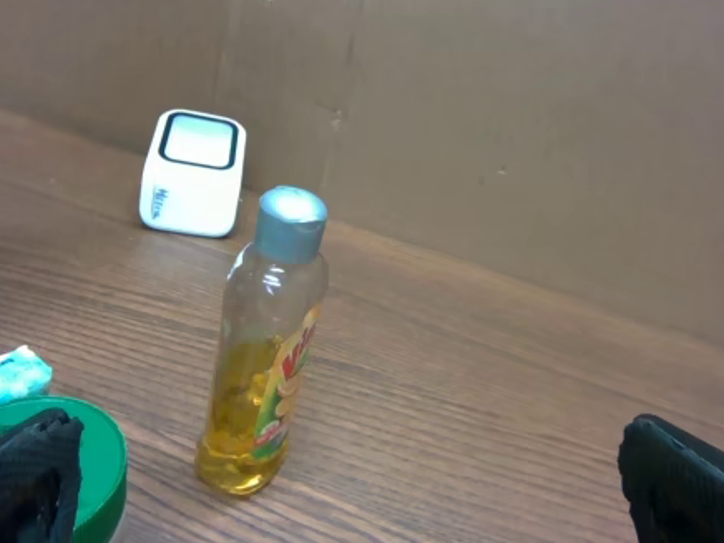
**Question:** Current distance from fingertips to the green-lidded jar located at <105, 454>?
**Answer:** Looks like 14.2 centimeters.

**Question:** Distance of the bottle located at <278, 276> from the lens?
**Answer:** Roughly 23.9 centimeters.

**Question:** What is the lateral distance, with direction, from the gripper tips to the bottle?
**Answer:** That's 3.9 centimeters to the left.

